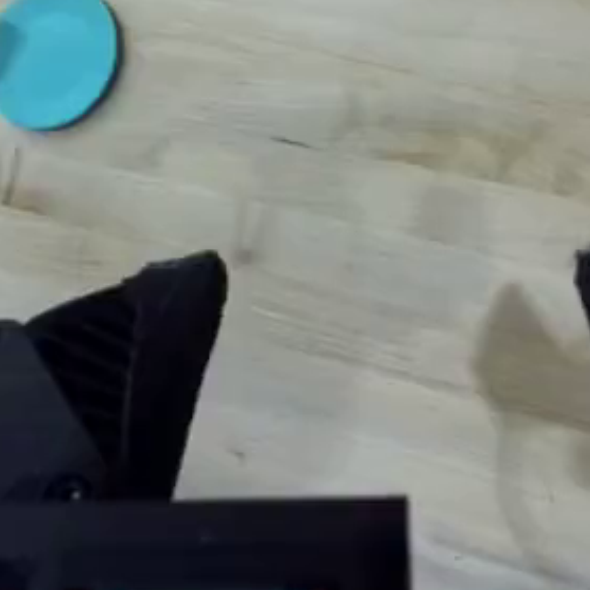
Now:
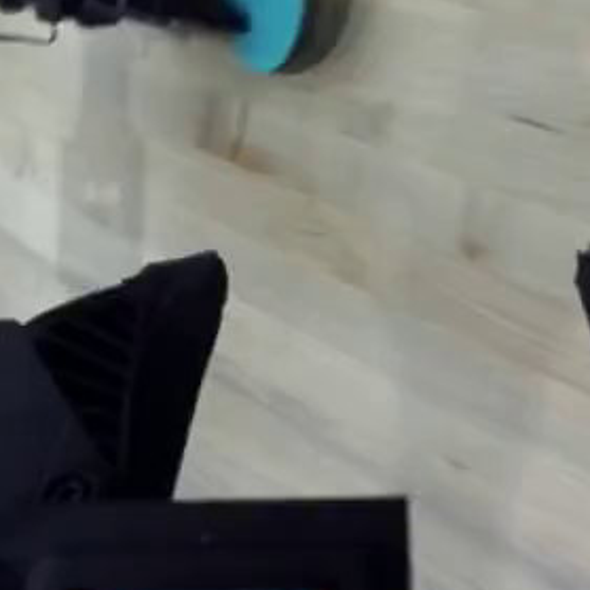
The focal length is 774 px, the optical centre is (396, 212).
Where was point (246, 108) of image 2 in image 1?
[19, 154]
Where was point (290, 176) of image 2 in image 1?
[67, 212]
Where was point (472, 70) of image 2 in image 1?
[236, 103]
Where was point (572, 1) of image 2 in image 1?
[315, 42]
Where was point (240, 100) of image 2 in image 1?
[13, 146]
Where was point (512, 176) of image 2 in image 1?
[276, 188]
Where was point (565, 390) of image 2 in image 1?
[335, 366]
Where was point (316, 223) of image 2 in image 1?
[94, 252]
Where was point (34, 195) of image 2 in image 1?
out of view
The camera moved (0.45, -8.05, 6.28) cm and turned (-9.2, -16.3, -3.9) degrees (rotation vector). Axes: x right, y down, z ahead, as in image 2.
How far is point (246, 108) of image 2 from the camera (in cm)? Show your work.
In image 1: (19, 154)
Lens distortion: small
Without the rotation = (19, 154) rotated by (9.2, 16.3, 3.9) degrees = (267, 20)
Disparity in y = 20 - 108 = -88 px
Pixels from centre = 20 - 212 = -192 px
Depth = (focal length × move down - pixels from centre × move ahead) / disparity = (774 × (-8.05) - (-192) × 6.28) / (-88) = (-6230.7 - (-1205.76)) / (-88) = -5024.94 / (-88) = 57.1 cm
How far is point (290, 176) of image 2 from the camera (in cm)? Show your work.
In image 1: (67, 212)
Lens distortion: small
Without the rotation = (67, 212) rotated by (9.2, 16.3, 3.9) degrees = (307, 77)
Disparity in y = 77 - 176 = -99 px
Pixels from centre = 77 - 212 = -135 px
Depth = (focal length × move down - pixels from centre × move ahead) / disparity = (774 × (-8.05) - (-135) × 6.28) / (-99) = (-6230.7 - (-847.8)) / (-99) = -5382.9 / (-99) = 54.4 cm
